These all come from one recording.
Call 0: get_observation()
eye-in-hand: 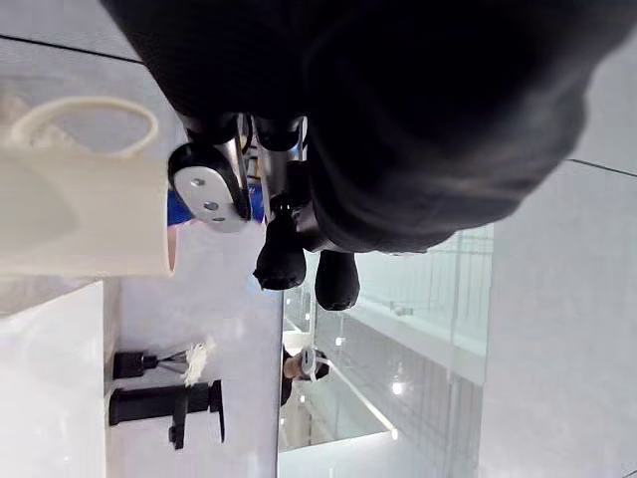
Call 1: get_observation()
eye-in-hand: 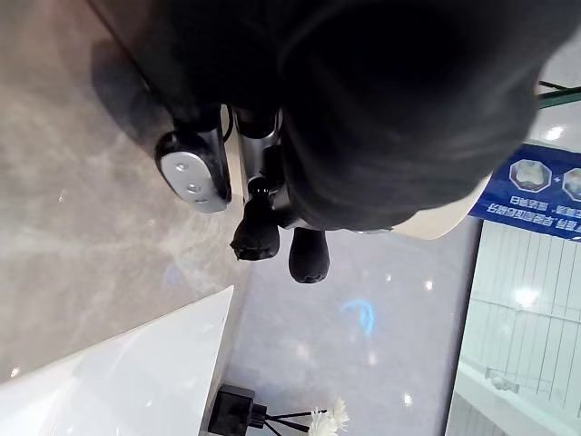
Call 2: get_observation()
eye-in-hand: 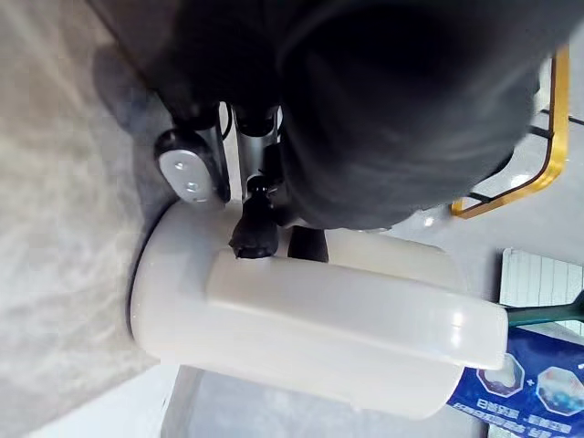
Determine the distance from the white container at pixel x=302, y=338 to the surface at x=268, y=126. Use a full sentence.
A straight line from the white container at pixel x=302, y=338 to the surface at x=268, y=126 would be 7.8 cm long.

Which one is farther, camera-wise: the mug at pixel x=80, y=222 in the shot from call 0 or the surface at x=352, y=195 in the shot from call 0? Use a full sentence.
For the mug at pixel x=80, y=222 in the shot from call 0 versus the surface at x=352, y=195 in the shot from call 0, the deeper object is the mug at pixel x=80, y=222 in the shot from call 0.

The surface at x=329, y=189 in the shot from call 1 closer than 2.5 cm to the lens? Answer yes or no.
no

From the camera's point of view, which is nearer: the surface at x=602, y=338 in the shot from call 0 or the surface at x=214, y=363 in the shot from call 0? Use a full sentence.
Between the surface at x=214, y=363 in the shot from call 0 and the surface at x=602, y=338 in the shot from call 0, the nearer to the camera turns out to be the surface at x=214, y=363 in the shot from call 0.

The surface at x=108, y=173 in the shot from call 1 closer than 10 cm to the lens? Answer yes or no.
yes

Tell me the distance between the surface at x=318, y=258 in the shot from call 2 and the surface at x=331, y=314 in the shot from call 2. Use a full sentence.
The straight-line distance between the surface at x=318, y=258 in the shot from call 2 and the surface at x=331, y=314 in the shot from call 2 is 2.6 cm.

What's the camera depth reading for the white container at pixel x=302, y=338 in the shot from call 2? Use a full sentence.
The white container at pixel x=302, y=338 in the shot from call 2 appears at a camera distance of 10.0 cm.

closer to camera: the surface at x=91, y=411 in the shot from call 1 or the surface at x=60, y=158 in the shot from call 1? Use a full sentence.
Of the surface at x=91, y=411 in the shot from call 1 and the surface at x=60, y=158 in the shot from call 1, the lower depth value goes to the surface at x=60, y=158 in the shot from call 1.

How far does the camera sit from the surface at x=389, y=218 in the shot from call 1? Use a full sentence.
Relative to the camera, the surface at x=389, y=218 in the shot from call 1 sits at a depth of 7.1 cm.

